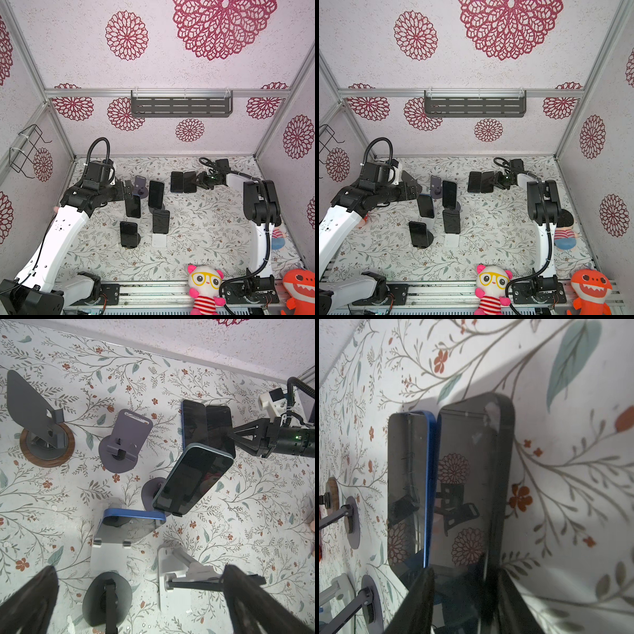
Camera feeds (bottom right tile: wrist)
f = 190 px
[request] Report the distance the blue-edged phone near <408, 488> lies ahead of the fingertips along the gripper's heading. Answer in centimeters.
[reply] 7.5 cm.
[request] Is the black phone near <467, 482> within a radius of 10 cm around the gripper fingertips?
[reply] Yes.
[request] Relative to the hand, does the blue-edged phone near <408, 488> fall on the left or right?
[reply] Left.
